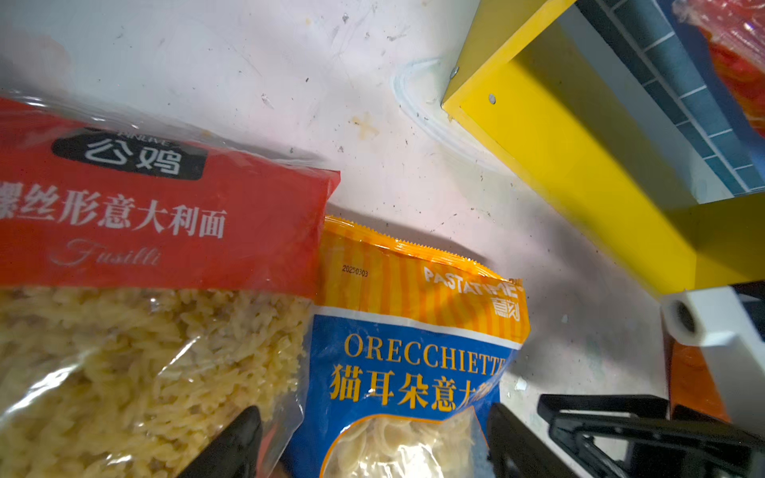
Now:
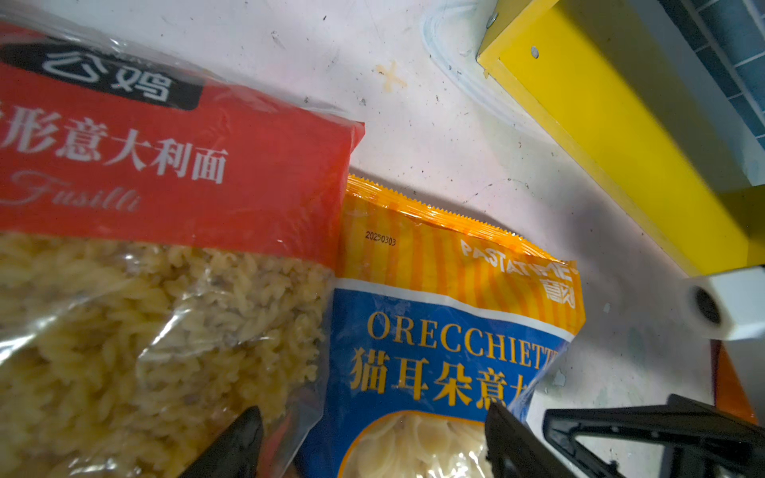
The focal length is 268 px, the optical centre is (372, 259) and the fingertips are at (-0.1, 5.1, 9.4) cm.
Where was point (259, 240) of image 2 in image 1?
[252, 280]
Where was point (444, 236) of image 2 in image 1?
[409, 264]
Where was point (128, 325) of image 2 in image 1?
[148, 351]
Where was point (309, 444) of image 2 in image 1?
[295, 446]
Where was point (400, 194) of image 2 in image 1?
[372, 230]
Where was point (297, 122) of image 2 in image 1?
[282, 180]
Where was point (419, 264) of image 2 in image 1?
[387, 291]
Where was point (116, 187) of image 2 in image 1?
[142, 246]
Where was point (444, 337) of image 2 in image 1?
[407, 352]
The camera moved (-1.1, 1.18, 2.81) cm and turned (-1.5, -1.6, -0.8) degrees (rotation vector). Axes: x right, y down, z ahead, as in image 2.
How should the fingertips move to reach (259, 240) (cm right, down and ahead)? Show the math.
Match in image 1: (252, 280)
Lens distortion: small, but non-square pixels can throw off triangulation
Depth ≈ 10.0 cm
Right of the camera = (x − centre x) × depth ÷ focal length = (259 − 372) × 10.0 ÷ 268 = -4.2 cm
Down from the camera = (y − centre y) × depth ÷ focal length = (240 − 259) × 10.0 ÷ 268 = -0.7 cm
Offset = (right, down, depth) − fingertips = (-4.2, -0.7, 10.0) − (-0.1, 5.1, 9.4) = (-4.1, -5.8, 0.6) cm
Between the fingers? no
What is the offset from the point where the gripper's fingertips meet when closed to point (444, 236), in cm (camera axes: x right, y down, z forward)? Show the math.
Match in image 1: (409, 264)
Lens distortion: small
Corrected for the turn = (409, 264) rotated by (1.5, 1.6, 0.8) degrees = (417, 258)
Disparity in x = 417 − 444 = -27 px
Pixels from centre = 417 − 372 = 45 px
Depth = (focal length × move right − pixels from centre × move ahead) ÷ disparity = (268 × (-1.1) − 45 × 2.81) ÷ (-27) = (-294.8 − 126.45) ÷ (-27) = -421.25 ÷ (-27) = 15.6 cm
Right of the camera = (x − centre x) × depth ÷ focal length = (444 − 372) × 15.6 ÷ 268 = 4.2 cm
Down from the camera = (y − centre y) × depth ÷ focal length = (236 − 259) × 15.6 ÷ 268 = -1.3 cm
Offset = (right, down, depth) − fingertips = (4.2, -1.3, 15.6) − (-0.1, 5.1, 9.4) = (4.3, -6.4, 6.2) cm
Between the fingers? no
